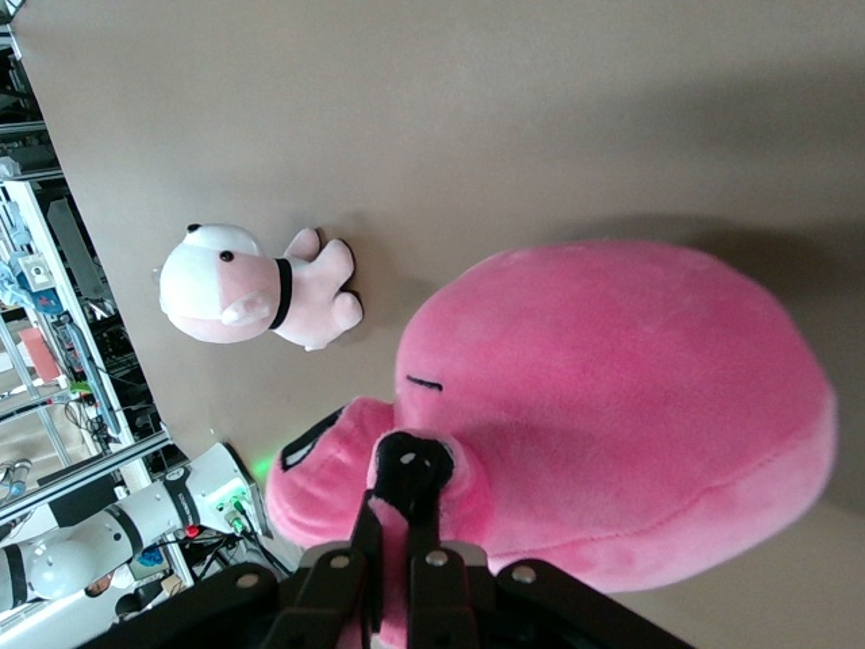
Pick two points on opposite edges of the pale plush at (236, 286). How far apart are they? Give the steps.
Actual size ≈ 18.7 cm
Endpoints: (159, 283), (353, 291)
Size in pixels = √((353 − 159)² + (291 − 283)²) = 194 px
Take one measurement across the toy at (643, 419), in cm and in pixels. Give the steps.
Actual size ≈ 16.5 cm
Endpoints: (395, 382), (836, 448)
Size in pixels = √((836 − 395)² + (448 − 382)²) = 446 px
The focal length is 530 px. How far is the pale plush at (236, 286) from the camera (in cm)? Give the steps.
Distance from the camera = focal length × actual size ÷ size in pixels = 530 × 18.7 ÷ 194 = 51.1 cm
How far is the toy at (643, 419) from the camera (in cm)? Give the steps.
Distance from the camera = focal length × actual size ÷ size in pixels = 530 × 16.5 ÷ 446 = 19.6 cm
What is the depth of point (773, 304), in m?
0.203
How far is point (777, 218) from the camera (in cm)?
25.4
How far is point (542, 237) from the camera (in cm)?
35.9
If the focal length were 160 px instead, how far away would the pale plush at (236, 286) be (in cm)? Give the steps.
Distance from the camera = focal length × actual size ÷ size in pixels = 160 × 18.7 ÷ 194 = 15.4 cm
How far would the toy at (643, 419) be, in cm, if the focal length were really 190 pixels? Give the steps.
Distance from the camera = focal length × actual size ÷ size in pixels = 190 × 16.5 ÷ 446 = 7.0 cm
